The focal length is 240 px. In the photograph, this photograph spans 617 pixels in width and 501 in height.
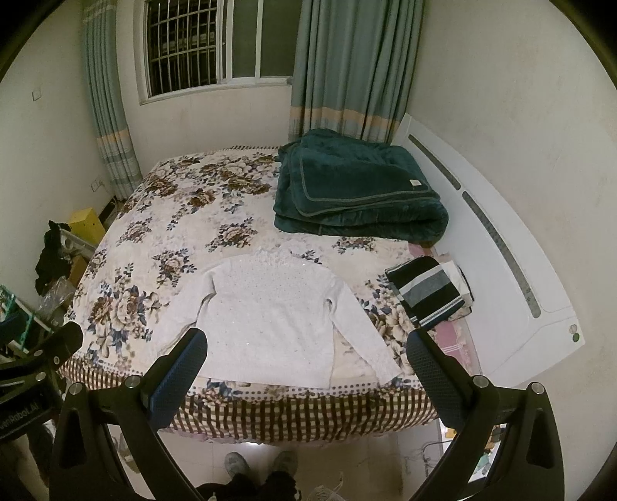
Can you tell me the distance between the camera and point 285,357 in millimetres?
703

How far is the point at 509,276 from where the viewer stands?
2.080 feet

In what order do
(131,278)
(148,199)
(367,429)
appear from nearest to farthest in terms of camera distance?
1. (367,429)
2. (131,278)
3. (148,199)

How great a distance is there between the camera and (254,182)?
1.27 meters

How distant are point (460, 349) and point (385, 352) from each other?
1.120ft

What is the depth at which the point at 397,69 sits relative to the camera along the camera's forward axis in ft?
3.78

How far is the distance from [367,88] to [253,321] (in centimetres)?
161.9

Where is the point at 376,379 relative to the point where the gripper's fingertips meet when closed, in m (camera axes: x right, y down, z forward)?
(0.224, 0.331, 0.545)

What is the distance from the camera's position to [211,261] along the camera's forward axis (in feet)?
3.06

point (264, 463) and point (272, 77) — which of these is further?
point (272, 77)

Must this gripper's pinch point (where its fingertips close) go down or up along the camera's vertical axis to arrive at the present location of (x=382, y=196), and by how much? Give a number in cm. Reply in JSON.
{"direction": "up", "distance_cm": 31.5}

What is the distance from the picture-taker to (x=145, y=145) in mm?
1583

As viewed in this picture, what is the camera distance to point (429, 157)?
3.735 ft

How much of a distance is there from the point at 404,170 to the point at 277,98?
43.92 inches

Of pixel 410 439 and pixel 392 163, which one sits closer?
pixel 410 439

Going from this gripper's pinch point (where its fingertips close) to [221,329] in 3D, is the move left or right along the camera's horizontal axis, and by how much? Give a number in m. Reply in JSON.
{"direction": "left", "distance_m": 0.280}

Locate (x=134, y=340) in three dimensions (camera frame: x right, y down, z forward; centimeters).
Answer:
(-61.2, 27.6, 66.4)

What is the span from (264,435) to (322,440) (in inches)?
7.10

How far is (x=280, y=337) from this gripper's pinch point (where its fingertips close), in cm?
65.5

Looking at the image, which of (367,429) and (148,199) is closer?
(367,429)

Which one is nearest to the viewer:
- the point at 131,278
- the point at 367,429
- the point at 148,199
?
the point at 367,429

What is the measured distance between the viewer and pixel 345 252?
40.20 inches

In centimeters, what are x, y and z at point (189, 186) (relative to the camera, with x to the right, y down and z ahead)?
(-68.4, -45.7, 124.7)

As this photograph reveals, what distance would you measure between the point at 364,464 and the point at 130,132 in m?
2.90

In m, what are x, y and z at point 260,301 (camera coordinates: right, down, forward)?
(-0.157, 0.134, 0.826)

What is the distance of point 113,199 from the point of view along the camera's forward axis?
179.7 cm

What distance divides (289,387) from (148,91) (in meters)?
2.33
